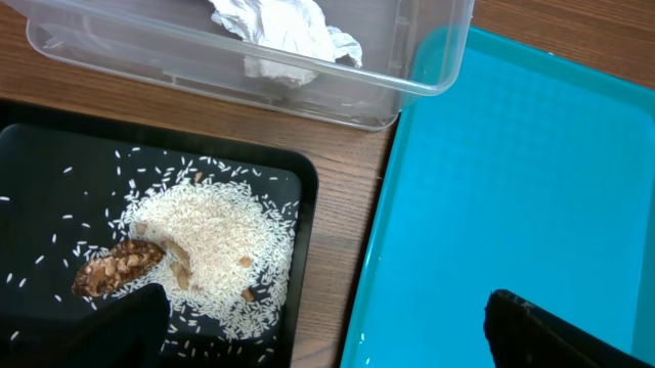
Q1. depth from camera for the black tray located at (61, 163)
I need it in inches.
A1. 10.5 inches

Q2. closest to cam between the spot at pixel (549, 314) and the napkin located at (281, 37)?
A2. the spot at pixel (549, 314)

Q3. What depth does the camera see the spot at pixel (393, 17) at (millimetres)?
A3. 325 millimetres

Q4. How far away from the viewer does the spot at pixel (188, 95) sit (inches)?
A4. 11.4 inches

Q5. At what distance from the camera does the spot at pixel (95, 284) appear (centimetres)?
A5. 24.3 centimetres

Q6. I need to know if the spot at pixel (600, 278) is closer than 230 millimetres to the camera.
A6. nope

